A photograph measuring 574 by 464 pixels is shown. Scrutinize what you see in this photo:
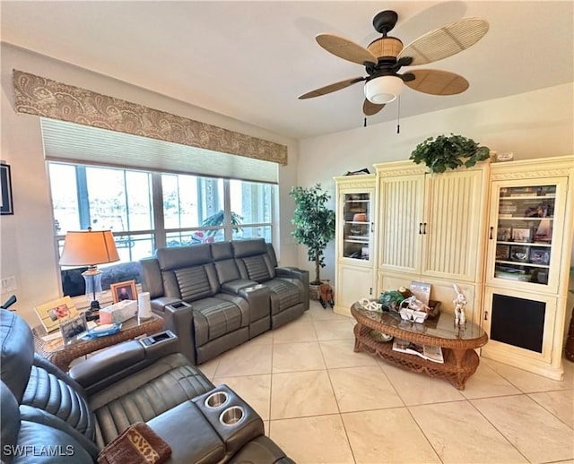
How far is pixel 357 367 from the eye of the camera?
2.45 metres

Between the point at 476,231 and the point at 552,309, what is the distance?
886mm

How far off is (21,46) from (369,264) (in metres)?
3.84

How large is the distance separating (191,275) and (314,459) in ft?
6.82

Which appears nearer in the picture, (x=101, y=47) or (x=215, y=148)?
(x=101, y=47)

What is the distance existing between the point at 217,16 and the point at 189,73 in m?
0.82

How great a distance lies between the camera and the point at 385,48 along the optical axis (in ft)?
5.10

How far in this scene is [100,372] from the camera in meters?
1.52

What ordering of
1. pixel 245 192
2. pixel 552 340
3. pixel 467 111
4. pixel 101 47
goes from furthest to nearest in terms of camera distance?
pixel 245 192 → pixel 467 111 → pixel 552 340 → pixel 101 47

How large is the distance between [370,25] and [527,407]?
3.02 meters

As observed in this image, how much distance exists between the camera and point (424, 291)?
108 inches

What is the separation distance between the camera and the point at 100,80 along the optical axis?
233cm

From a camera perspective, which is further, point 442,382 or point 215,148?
point 215,148

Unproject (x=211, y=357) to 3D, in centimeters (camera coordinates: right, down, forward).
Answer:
(-74, 123, 251)

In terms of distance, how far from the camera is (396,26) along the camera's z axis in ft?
5.70

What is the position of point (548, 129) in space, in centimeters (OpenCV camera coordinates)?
(266, -105, 262)

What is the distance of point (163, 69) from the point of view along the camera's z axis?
7.28 feet

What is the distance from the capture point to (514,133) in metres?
2.78

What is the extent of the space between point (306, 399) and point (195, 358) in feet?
3.61

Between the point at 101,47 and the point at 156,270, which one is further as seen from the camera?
the point at 156,270

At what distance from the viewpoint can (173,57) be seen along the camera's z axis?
2.04 metres

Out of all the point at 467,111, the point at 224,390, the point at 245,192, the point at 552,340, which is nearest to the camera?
the point at 224,390

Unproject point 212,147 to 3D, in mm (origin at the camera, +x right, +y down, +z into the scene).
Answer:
(-955, -1081, 3273)
